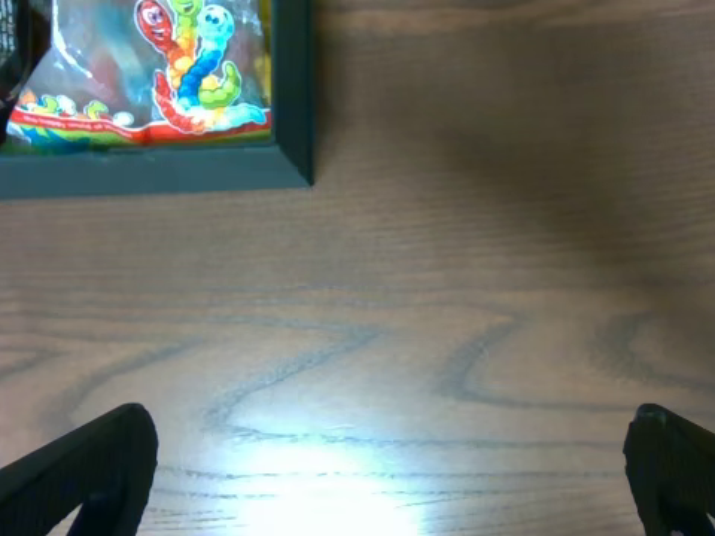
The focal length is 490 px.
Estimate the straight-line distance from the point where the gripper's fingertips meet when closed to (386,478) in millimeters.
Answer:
204

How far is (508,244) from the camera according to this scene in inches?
11.12

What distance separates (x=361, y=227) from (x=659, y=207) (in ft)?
0.58

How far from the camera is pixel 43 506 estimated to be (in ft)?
0.23

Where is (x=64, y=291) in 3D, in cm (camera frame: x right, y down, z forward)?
(-17.9, 1.4, 30.6)

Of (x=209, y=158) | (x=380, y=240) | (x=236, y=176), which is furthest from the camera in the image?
(x=380, y=240)

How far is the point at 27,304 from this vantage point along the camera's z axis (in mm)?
308

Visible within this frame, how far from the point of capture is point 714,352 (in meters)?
0.27

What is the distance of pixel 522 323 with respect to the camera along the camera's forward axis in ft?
0.91

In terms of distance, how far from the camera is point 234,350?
0.961 feet

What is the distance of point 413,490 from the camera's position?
277mm

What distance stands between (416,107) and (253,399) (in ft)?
0.66

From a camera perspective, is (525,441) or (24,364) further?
(24,364)

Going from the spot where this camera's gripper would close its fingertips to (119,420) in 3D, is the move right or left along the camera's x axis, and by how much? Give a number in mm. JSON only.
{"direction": "left", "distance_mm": 48}

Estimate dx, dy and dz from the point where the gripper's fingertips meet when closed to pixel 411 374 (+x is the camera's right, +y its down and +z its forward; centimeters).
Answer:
(2.6, 2.8, 18.7)

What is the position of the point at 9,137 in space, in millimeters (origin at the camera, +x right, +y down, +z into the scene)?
(-169, -64, 245)

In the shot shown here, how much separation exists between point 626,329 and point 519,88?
158mm

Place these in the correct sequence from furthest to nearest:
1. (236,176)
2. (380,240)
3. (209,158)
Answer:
(380,240) → (236,176) → (209,158)

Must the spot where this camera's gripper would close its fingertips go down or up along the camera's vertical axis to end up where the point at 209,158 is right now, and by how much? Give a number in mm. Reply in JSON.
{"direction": "up", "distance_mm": 86}

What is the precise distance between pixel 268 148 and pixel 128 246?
14.1 cm

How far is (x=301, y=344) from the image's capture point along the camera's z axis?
0.950ft

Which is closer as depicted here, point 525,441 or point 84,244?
point 525,441

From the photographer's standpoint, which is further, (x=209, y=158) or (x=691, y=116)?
(x=691, y=116)

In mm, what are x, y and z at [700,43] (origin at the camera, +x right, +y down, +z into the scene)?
(211, -138, 281)

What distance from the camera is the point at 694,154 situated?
0.28 metres

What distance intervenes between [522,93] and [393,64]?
81 millimetres

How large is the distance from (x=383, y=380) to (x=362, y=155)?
13.5 cm
